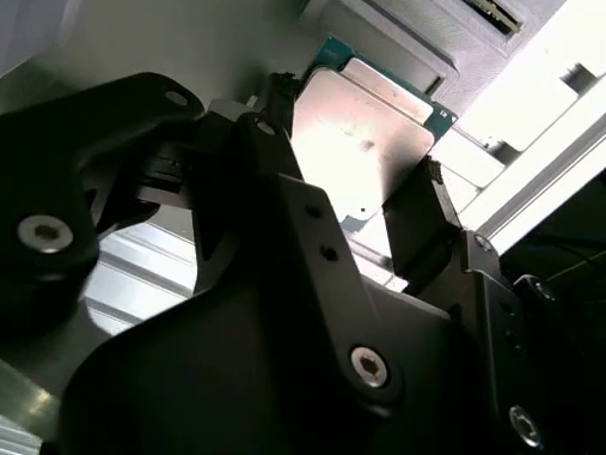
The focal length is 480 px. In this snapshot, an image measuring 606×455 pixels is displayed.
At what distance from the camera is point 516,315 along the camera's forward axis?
102 mm

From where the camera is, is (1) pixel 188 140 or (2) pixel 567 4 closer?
(1) pixel 188 140

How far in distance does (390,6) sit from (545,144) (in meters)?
0.093

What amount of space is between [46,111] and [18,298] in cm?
3.9

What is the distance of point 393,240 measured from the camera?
15.3cm

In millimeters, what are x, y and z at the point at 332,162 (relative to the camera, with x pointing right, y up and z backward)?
(9, 21, -150)

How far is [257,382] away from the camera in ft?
0.222

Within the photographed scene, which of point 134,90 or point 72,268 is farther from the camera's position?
point 134,90

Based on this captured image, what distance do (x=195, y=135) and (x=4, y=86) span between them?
127 mm

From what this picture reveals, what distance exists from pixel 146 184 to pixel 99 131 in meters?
0.020

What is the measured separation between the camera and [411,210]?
150 mm

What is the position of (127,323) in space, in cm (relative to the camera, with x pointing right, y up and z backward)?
(-10.4, -5.7, -28.3)

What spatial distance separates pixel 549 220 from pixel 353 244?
1.128 m

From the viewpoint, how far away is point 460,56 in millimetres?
172

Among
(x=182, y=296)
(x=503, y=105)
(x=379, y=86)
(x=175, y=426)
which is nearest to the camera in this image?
(x=175, y=426)

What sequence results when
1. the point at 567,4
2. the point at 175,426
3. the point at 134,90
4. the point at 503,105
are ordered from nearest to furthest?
the point at 175,426
the point at 134,90
the point at 567,4
the point at 503,105

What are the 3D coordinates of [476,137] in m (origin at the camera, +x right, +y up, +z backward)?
(0.074, 0.039, -0.201)

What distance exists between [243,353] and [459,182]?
170 mm

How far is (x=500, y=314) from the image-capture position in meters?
0.099

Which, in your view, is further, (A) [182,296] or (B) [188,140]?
(A) [182,296]

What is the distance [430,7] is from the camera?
16.2 cm

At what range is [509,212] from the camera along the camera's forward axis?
0.734 ft

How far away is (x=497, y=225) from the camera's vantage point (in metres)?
0.229
